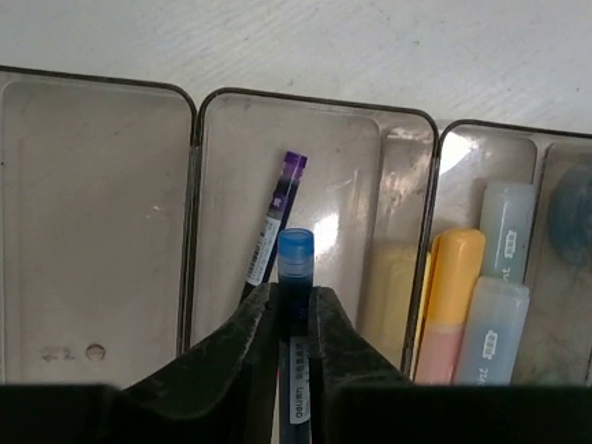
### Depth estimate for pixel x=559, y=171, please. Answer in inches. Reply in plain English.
Pixel x=559, y=171 sits 9.2 in from the camera.

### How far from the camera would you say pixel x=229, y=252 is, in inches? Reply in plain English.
From where the picture was taken, pixel x=229, y=252 is about 9.3 in away.

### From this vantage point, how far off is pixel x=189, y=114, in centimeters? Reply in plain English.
Looking through the camera, pixel x=189, y=114 is about 22.3 cm away.

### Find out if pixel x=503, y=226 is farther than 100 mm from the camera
yes

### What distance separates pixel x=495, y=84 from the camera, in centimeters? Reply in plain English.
Pixel x=495, y=84 has a depth from the camera of 24.0 cm.

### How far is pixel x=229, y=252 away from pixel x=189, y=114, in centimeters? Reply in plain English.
Pixel x=229, y=252 and pixel x=189, y=114 are 6.0 cm apart.

